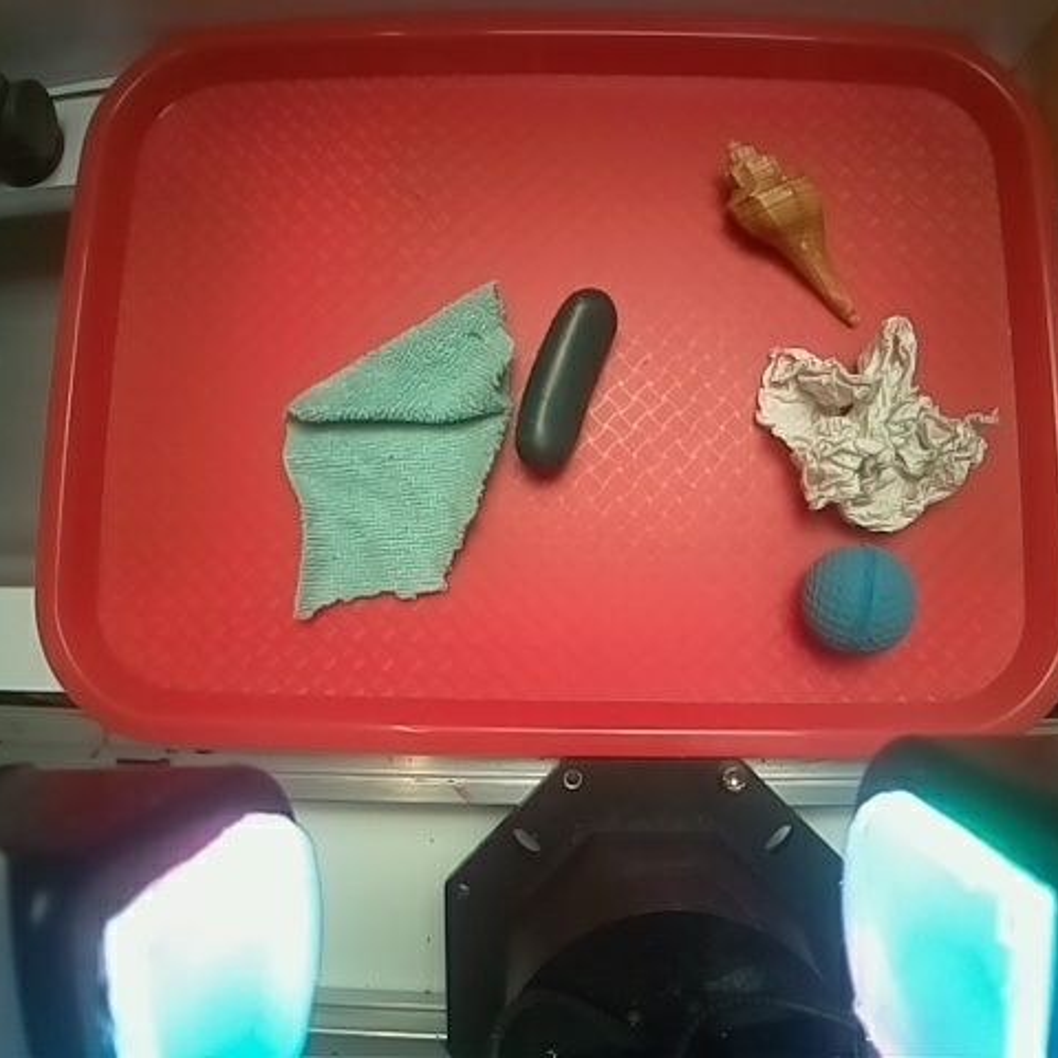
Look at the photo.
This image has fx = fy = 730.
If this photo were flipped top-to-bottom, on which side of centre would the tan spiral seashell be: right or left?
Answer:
Right.
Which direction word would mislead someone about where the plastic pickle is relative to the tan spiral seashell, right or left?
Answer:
Right.
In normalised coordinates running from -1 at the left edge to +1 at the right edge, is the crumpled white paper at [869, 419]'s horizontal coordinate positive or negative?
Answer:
Positive.
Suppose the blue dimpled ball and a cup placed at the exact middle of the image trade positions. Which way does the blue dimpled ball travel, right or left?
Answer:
Left.
